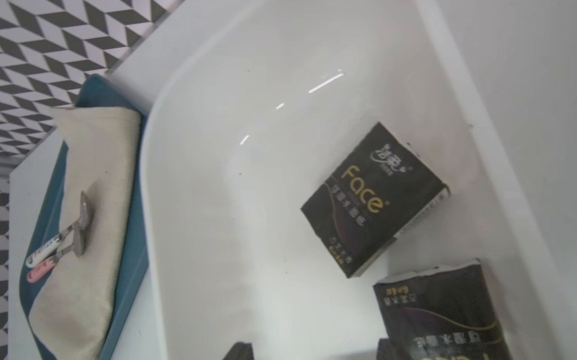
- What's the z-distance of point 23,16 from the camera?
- Around 0.264 metres.
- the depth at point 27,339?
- Around 0.361 metres.
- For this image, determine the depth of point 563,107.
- Around 0.118 metres.
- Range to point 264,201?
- Around 0.185 metres.
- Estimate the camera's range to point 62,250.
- Around 0.301 metres.
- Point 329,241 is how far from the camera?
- Around 0.130 metres.
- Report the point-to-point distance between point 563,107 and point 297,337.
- Around 0.175 metres.
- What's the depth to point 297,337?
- Around 0.161 metres.
